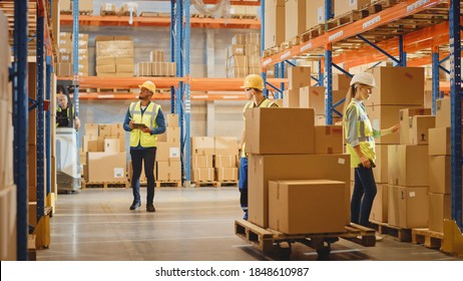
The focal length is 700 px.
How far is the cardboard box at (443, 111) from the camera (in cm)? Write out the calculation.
Edges: (443, 97), (443, 127)
True size ≈ 28.8 cm
Apparent size = 127 - 97 = 30 px
Depth = focal length · true size / apparent size = 700 · 28.8 / 30 = 672.0 cm
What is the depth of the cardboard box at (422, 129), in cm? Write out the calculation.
Edges: (422, 115), (422, 144)
True size ≈ 30.5 cm
Apparent size = 144 - 115 = 29 px
Depth = focal length · true size / apparent size = 700 · 30.5 / 29 = 736.2 cm
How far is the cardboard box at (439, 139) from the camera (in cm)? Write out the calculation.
Edges: (439, 127), (439, 155)
True size ≈ 27.2 cm
Apparent size = 155 - 127 = 28 px
Depth = focal length · true size / apparent size = 700 · 27.2 / 28 = 680.0 cm
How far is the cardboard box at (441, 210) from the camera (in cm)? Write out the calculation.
Edges: (440, 193), (439, 232)
True size ≈ 37.8 cm
Apparent size = √((440 - 439)² + (232 - 193)²) = 39 px
Depth = focal length · true size / apparent size = 700 · 37.8 / 39 = 678.5 cm
